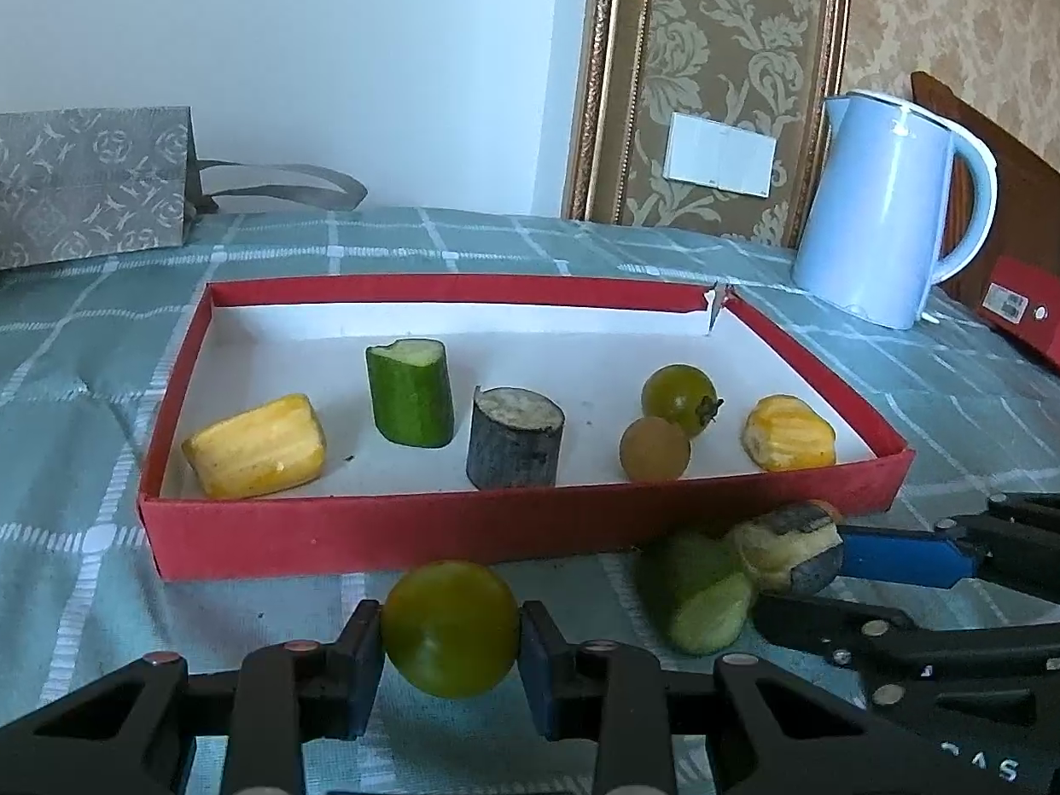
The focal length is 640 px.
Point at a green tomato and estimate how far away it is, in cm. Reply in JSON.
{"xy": [449, 617], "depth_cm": 13.5}
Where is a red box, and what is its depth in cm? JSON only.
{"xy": [202, 540], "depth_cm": 17.8}
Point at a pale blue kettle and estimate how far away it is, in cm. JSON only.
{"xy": [871, 258], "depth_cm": 50.4}
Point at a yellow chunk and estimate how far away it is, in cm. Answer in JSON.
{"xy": [265, 451], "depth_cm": 21.7}
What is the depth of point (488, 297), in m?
0.358
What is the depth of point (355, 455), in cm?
25.2
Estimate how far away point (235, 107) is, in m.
0.651
